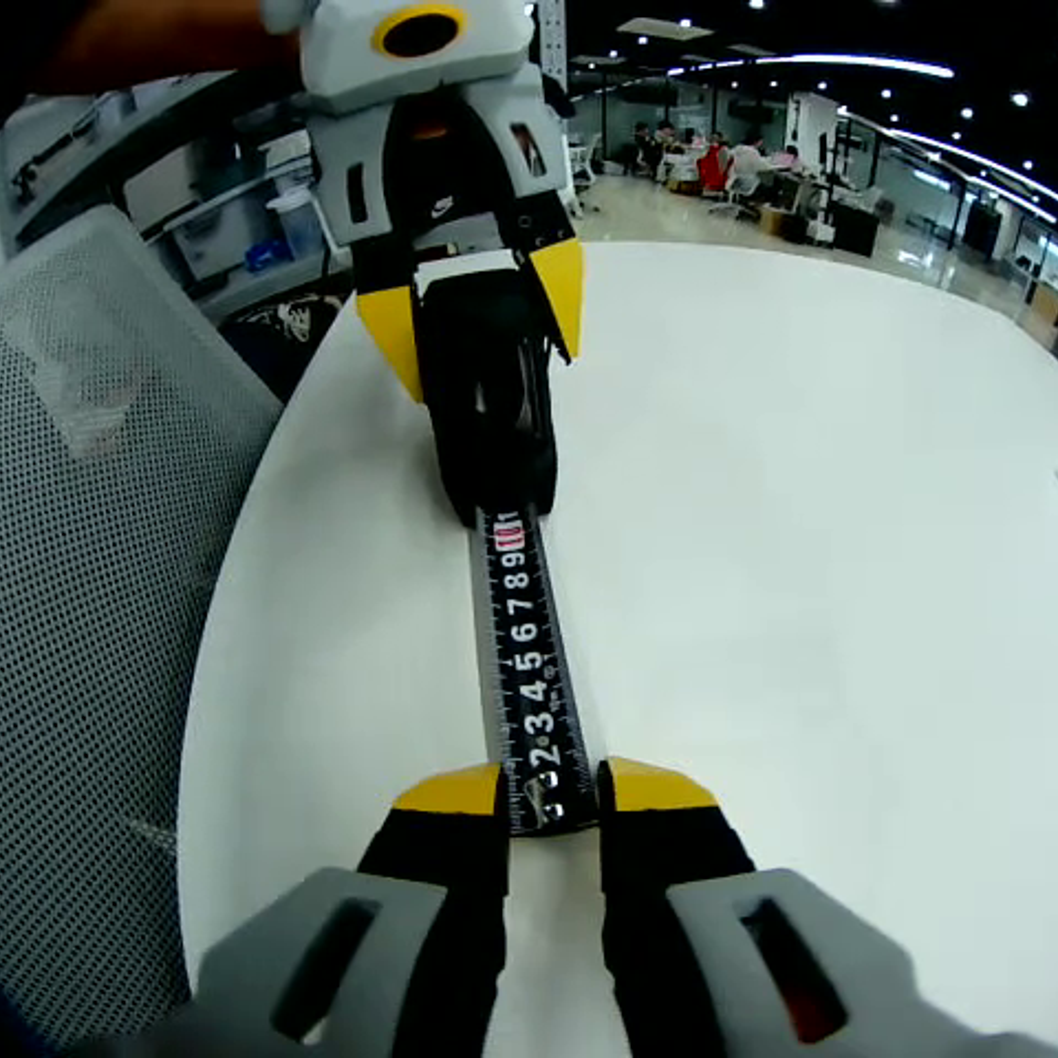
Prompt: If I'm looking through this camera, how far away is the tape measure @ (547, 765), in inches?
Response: 4.5

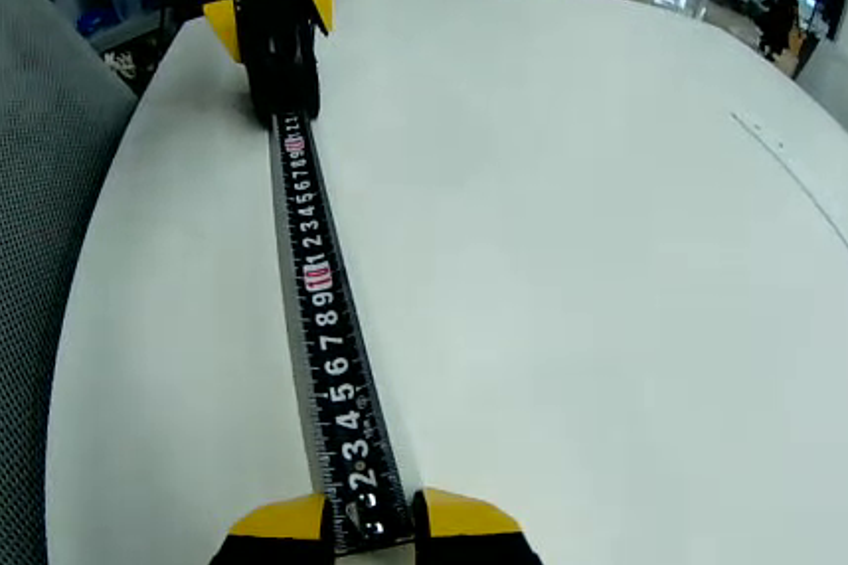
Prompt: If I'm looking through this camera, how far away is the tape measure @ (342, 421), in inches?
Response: 5.0

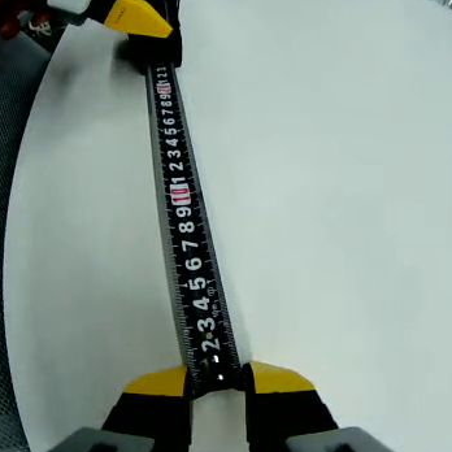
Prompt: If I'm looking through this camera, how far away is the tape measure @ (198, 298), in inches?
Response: 5.0

